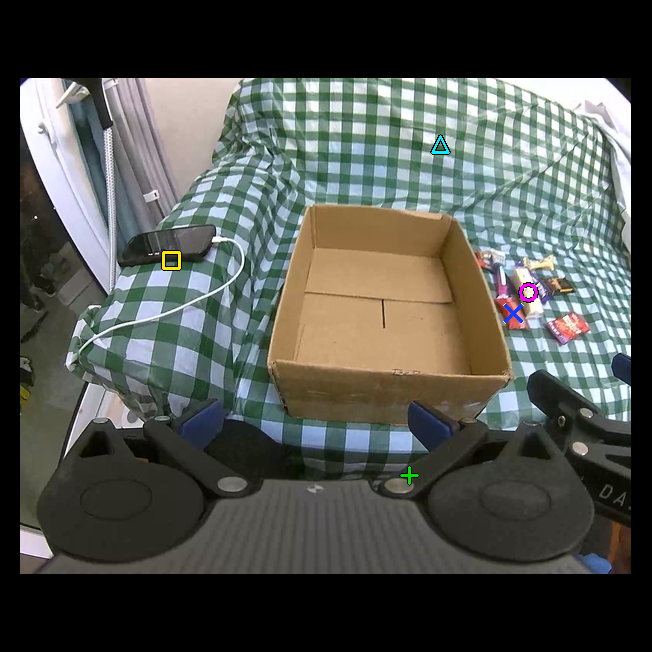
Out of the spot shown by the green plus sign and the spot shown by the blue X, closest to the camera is the spot shown by the green plus sign.
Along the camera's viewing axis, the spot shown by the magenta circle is 18 inches out.
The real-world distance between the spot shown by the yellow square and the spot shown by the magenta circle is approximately 25 inches.
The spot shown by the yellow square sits 14 inches from the camera.
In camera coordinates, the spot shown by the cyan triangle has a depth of 22 inches.
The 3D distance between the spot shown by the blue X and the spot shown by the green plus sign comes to 20 inches.
